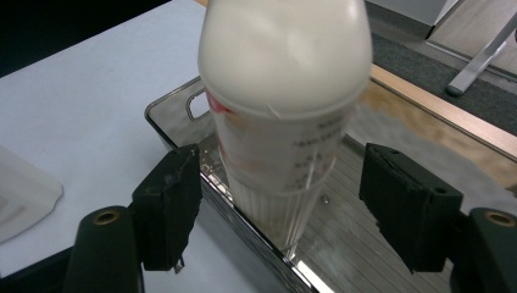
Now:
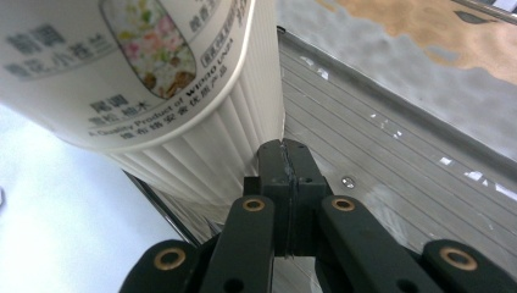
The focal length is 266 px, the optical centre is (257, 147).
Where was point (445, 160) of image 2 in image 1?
hidden
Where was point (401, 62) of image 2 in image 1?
[363, 122]
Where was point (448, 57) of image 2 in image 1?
[389, 122]
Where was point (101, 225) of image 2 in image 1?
hidden
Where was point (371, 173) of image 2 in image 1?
[340, 194]
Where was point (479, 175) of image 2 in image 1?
hidden
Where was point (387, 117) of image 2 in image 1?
[353, 158]
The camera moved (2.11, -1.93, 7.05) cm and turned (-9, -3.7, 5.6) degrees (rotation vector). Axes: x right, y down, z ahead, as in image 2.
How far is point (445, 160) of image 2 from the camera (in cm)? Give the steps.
Same point in image 1: hidden, so can't triangulate
Depth by eye: about 16.2 cm
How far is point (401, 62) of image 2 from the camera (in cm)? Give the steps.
Same point in image 1: (363, 122)
Lens distortion: small
Without the rotation = (363, 122) rotated by (9, 3.7, -5.6) degrees = (382, 66)
Disparity in x = 382 - 401 = -19 px
Pixels from centre = 382 - 257 = 125 px
Depth = (focal length * move right - pixels from centre * move ahead) / disparity = (266 * 2.11 - 125 * 7.05) / (-19) = (561.26 - 881.25) / (-19) = -319.99 / (-19) = 16.8 cm
